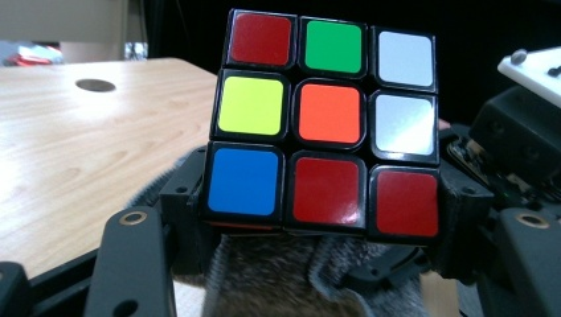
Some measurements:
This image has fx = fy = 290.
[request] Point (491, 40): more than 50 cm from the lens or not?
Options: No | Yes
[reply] Yes
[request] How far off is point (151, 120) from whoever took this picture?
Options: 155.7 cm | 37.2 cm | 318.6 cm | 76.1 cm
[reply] 37.2 cm
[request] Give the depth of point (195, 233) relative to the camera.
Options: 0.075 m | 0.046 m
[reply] 0.075 m
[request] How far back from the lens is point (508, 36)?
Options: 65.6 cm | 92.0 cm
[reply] 92.0 cm
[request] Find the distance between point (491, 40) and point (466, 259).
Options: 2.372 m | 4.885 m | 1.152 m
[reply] 1.152 m
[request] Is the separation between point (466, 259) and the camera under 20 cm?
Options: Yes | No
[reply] Yes
